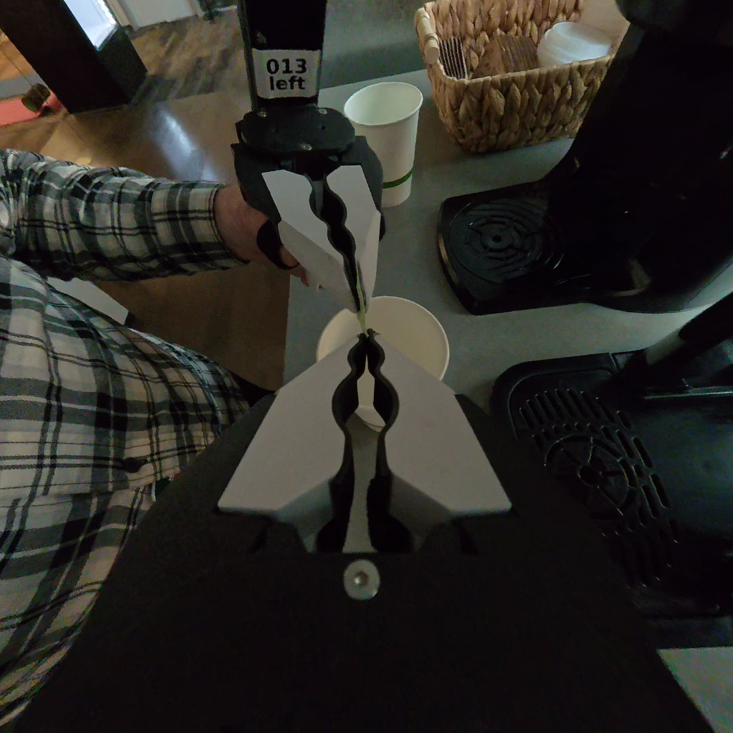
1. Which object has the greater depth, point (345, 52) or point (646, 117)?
point (345, 52)
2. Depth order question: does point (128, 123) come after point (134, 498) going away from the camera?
Yes
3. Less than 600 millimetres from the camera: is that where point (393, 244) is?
Yes
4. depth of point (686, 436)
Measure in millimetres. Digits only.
243
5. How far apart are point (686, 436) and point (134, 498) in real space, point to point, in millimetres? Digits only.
418
